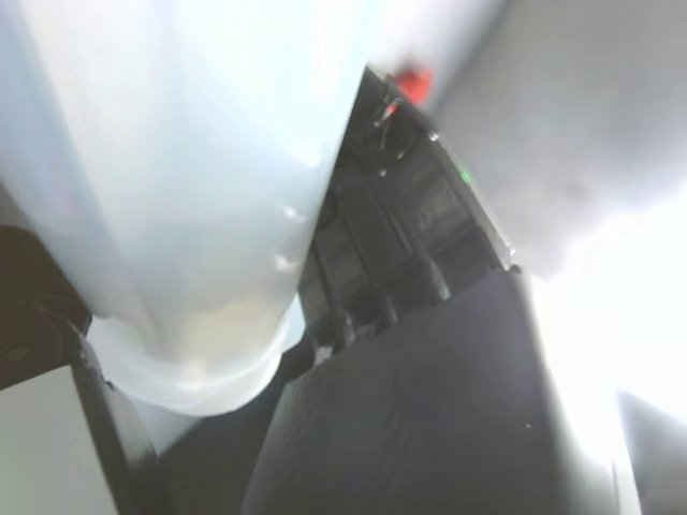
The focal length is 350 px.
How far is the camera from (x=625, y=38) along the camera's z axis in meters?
0.301

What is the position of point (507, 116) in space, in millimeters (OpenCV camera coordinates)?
(149, -157, 361)

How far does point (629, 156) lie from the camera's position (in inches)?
13.77

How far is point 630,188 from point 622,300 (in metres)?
0.153

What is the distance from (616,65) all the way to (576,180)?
0.112 m

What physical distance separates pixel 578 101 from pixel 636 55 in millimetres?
55

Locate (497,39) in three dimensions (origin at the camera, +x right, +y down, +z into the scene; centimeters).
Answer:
(12.2, -20.8, 31.5)

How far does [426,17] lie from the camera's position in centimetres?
20.6

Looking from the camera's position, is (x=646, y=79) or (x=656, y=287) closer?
(x=646, y=79)

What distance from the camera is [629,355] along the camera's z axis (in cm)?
47.6

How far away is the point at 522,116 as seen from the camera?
0.357 m

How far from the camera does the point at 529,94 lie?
345 millimetres

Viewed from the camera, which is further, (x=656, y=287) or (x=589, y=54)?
(x=656, y=287)

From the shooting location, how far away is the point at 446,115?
364 mm

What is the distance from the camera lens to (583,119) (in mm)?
344

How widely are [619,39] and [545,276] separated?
10.37 inches

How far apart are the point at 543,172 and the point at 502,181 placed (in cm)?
4.3

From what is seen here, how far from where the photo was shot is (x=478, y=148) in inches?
15.42

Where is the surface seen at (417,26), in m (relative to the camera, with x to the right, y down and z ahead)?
(0.031, -0.142, 0.203)

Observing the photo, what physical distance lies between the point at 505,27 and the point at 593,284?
0.318 metres
